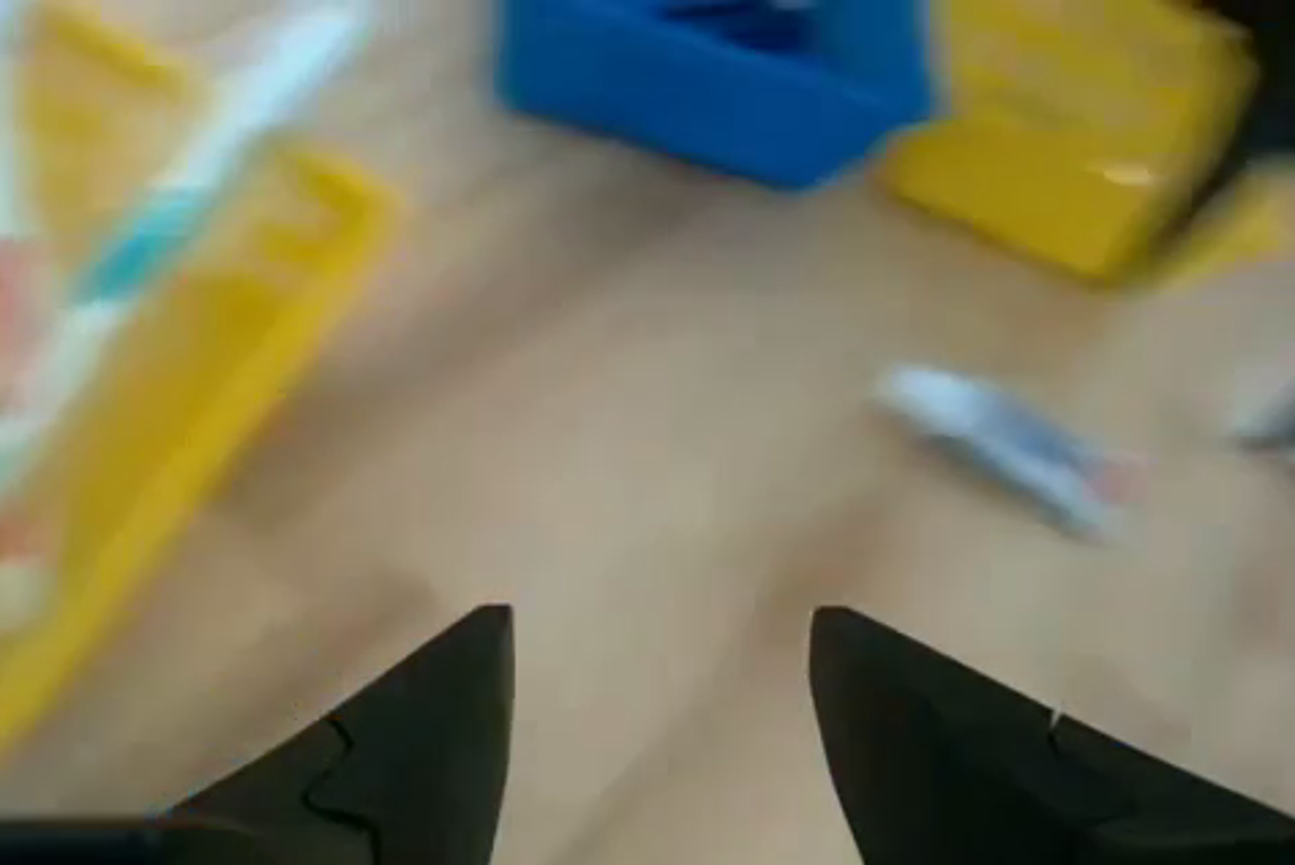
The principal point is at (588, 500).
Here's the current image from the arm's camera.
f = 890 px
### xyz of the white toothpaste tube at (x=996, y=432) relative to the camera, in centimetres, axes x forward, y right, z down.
[29.9, 13.9, -2.3]

